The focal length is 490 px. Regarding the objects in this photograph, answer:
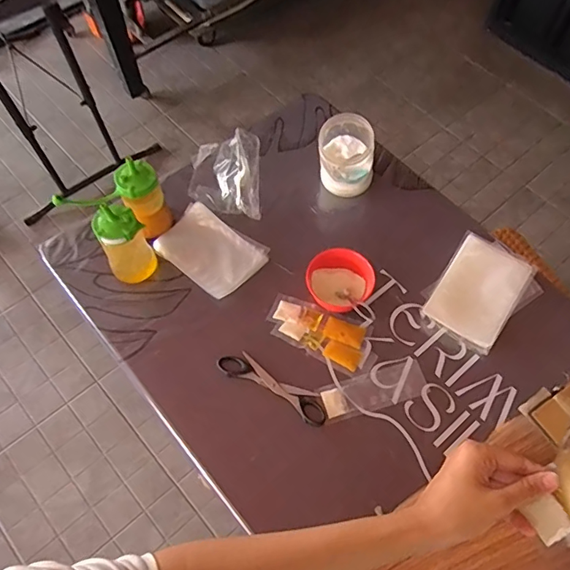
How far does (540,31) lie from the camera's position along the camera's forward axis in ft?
6.754

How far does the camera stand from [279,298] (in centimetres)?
76.6

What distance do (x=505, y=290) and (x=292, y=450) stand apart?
1.327 feet

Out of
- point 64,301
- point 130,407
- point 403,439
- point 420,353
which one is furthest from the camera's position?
point 64,301

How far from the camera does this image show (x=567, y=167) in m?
1.824

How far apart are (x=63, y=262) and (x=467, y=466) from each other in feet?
2.239

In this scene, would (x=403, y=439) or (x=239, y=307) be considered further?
(x=239, y=307)

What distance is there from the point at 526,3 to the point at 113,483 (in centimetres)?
236.1

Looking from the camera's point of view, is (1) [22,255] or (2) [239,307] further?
(1) [22,255]

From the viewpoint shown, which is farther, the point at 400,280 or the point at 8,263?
the point at 8,263

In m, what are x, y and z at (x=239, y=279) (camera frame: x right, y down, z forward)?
(-0.071, -0.007, 0.776)

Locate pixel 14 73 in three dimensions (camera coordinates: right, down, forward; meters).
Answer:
(-0.926, -0.720, 1.793)

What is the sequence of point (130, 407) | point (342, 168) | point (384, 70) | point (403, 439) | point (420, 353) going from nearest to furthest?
point (403, 439) → point (420, 353) → point (342, 168) → point (130, 407) → point (384, 70)

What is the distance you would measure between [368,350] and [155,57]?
1837mm

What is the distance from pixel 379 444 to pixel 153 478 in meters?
0.871

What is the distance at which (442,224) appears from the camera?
815 mm

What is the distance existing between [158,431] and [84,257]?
71.6 centimetres

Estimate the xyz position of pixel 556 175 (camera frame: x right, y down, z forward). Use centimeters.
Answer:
(102.3, -40.9, 180.8)

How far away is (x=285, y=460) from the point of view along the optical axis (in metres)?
0.641

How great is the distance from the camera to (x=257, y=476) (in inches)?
24.87

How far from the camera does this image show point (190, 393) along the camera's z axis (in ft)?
2.275

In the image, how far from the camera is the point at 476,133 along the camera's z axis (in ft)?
6.286

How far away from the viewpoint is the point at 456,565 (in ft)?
1.471
